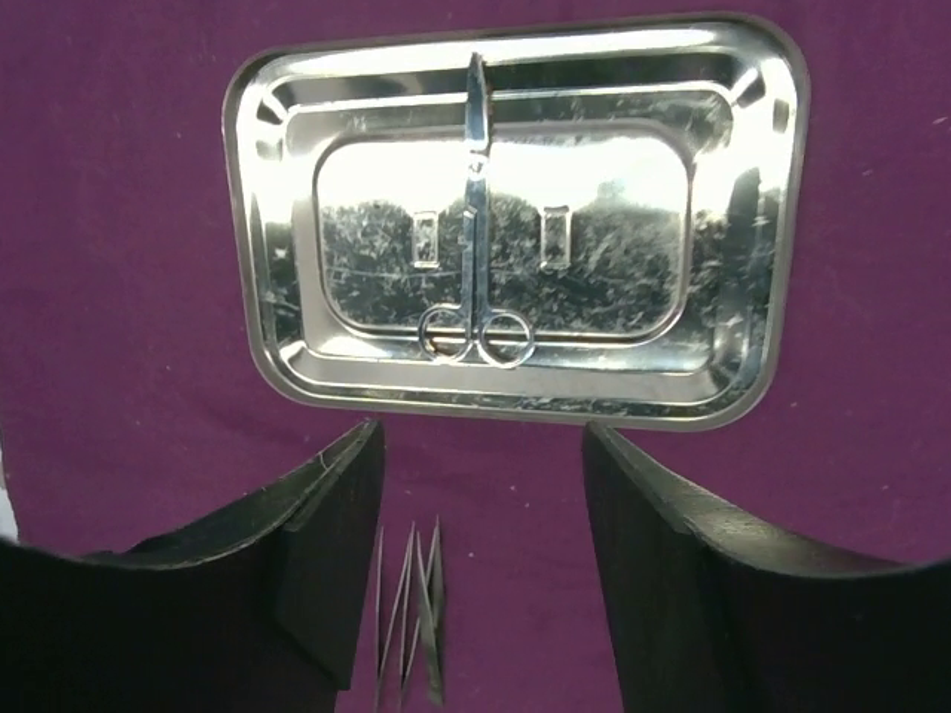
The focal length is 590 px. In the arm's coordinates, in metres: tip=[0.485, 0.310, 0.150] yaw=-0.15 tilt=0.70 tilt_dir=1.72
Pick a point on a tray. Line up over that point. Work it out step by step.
Tray: at (268, 296)
Spot straight below the gripper: (550, 346)
Error right in the image ≈ -0.147 m
Error up in the image ≈ 0.020 m
Image right, in the arm's axes = (cos(yaw), sin(yaw)) = (cos(-0.15), sin(-0.15)) = (0.989, -0.149)
Image up, in the arm's axes = (-sin(yaw), cos(yaw)) = (0.149, 0.989)
Move = error right * image right + error up * image up = -0.147 * (0.989, -0.149) + 0.020 * (0.149, 0.989) = (-0.142, 0.042) m
Goal = tip + move = (0.485, 0.310) + (-0.142, 0.042) = (0.343, 0.352) m
Length of the move = sqrt((-0.142)^2 + 0.042^2) = 0.148 m
Lined up before moving (within 0.02 m)? 0.148 >= 0.02, so no
